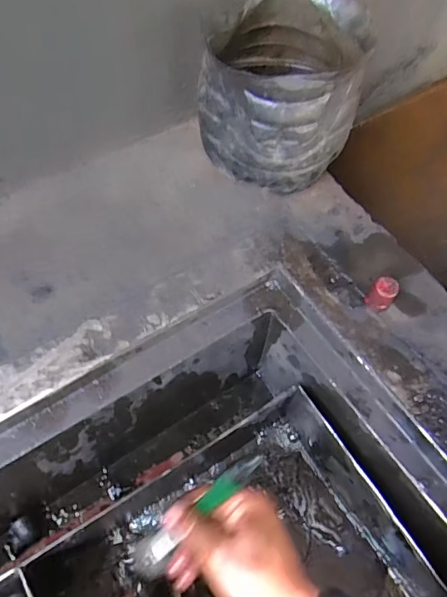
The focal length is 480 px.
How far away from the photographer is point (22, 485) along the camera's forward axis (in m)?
0.546

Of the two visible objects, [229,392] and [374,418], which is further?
[229,392]

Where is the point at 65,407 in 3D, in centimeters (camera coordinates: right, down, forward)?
(-15.1, 10.4, 46.6)

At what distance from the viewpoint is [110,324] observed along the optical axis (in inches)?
18.89

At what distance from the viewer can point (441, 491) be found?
17.31 inches

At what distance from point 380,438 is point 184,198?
1.092 ft

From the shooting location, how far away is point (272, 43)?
0.568m

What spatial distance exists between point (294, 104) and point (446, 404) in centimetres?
31.7

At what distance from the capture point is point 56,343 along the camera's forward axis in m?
0.466

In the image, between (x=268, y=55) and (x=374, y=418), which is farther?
(x=268, y=55)

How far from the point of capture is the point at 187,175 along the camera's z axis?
1.884 feet

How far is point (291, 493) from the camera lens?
0.589 meters

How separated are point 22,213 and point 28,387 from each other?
0.647 feet

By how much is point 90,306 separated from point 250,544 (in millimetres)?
263

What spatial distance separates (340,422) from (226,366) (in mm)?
145

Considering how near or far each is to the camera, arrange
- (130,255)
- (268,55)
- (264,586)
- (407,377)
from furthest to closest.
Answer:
(268,55) > (130,255) > (407,377) > (264,586)

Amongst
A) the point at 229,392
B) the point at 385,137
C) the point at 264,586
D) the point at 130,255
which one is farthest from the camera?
the point at 385,137

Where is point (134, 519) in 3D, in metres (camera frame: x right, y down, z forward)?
(-0.104, 0.258, 0.568)

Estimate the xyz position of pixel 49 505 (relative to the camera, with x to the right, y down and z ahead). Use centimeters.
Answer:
(-20.9, 25.0, 58.6)

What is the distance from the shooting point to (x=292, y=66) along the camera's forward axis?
23.07 inches

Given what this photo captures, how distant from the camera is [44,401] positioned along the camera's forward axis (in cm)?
44.8

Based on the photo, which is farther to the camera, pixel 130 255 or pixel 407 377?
pixel 130 255

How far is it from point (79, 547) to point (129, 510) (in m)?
0.065
